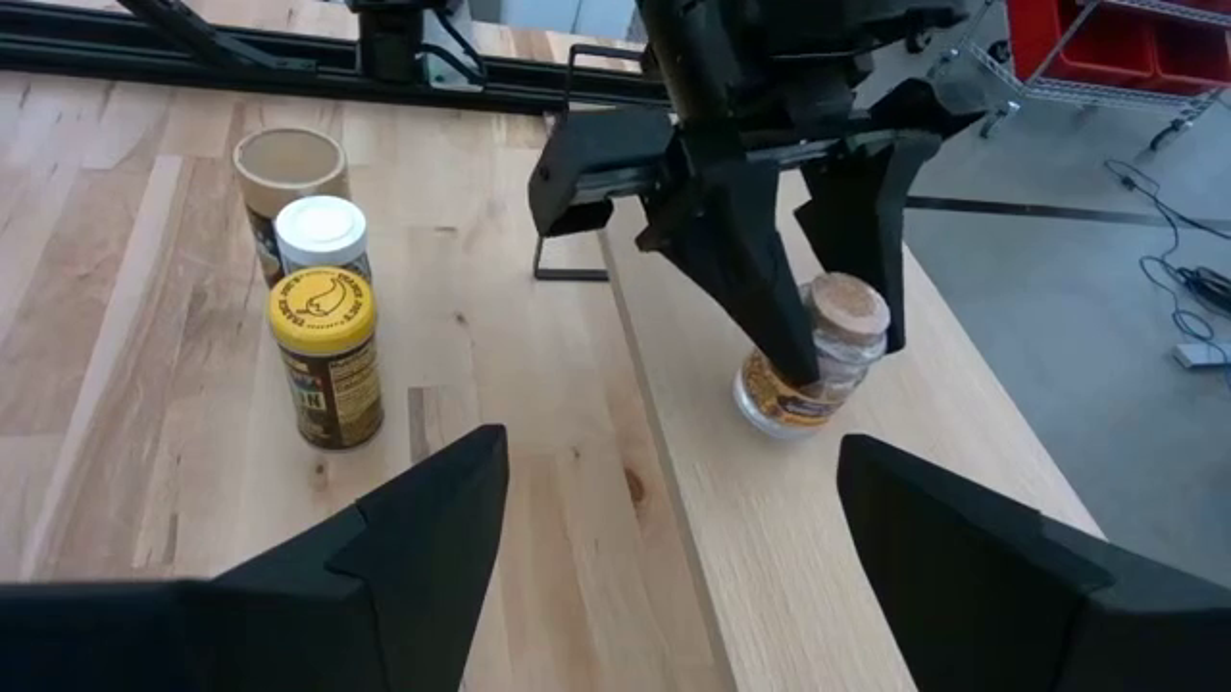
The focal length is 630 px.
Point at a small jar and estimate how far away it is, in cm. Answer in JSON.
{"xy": [789, 412], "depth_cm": 23.8}
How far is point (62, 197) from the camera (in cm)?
43.5
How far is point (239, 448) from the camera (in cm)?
35.5
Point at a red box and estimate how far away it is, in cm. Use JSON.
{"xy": [1105, 56], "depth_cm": 259.6}
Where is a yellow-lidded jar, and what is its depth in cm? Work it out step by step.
Position in the image: (322, 304)
Opposite edges: (287, 368), (373, 347)
Apparent span = √((373 - 287)² + (368 - 347)²) = 89 px
Actual span ≈ 4.1 cm
Distance from the camera = focal length × actual span / apparent span = 630 × 4.1 / 89 = 29.0 cm
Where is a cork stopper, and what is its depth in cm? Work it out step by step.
Position in the image: (849, 304)
Opposite edges: (810, 289), (888, 328)
Apparent span = √((888 - 810)² + (328 - 289)²) = 87 px
Actual span ≈ 2.9 cm
Distance from the camera = focal length × actual span / apparent span = 630 × 2.9 / 87 = 21.0 cm
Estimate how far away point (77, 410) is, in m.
0.348
